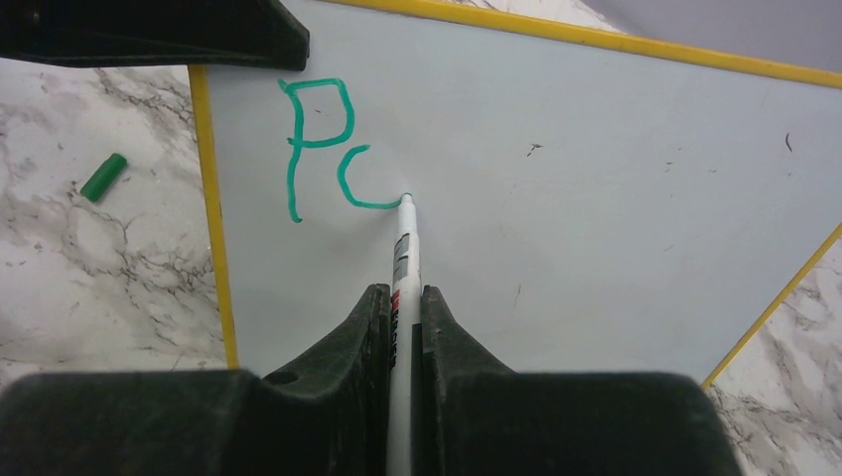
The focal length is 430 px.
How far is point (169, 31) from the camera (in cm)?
12.9
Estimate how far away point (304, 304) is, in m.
0.22
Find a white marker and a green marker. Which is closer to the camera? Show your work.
White marker: at (404, 381), depth ≈ 11.4 cm
Green marker: at (103, 178), depth ≈ 32.9 cm
Comparison: 11.4 < 32.9
Closer to the camera: white marker
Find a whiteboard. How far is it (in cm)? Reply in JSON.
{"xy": [618, 176], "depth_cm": 20.6}
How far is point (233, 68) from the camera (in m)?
0.15
